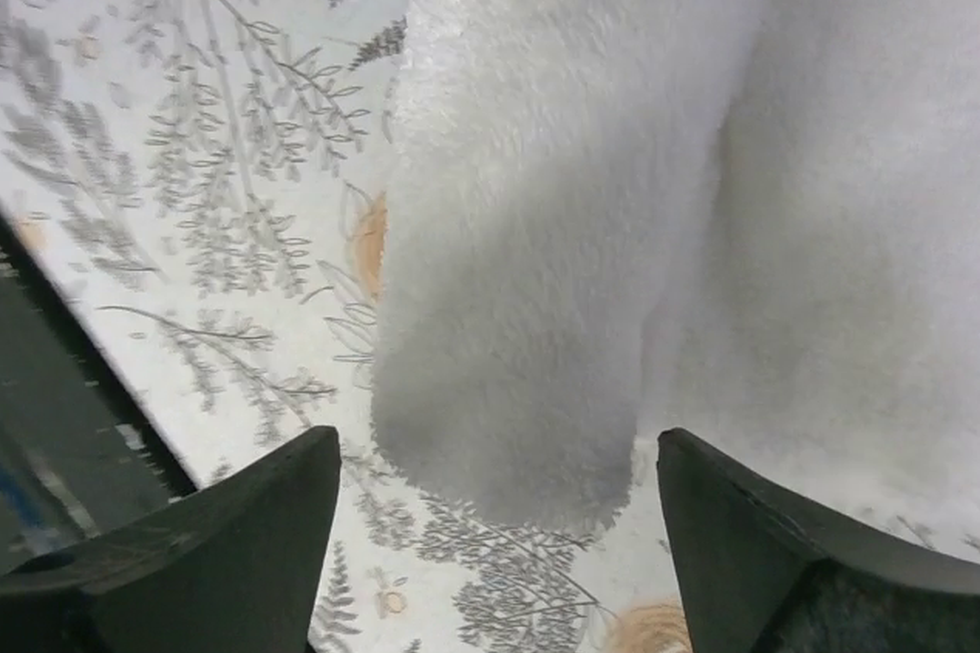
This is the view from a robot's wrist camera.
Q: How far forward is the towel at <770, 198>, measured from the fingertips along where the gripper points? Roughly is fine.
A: 6 cm.
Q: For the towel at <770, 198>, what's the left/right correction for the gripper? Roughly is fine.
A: Right: 7 cm.
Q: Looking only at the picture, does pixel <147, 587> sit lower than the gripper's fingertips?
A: Yes.
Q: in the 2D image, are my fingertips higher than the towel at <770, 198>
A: No.
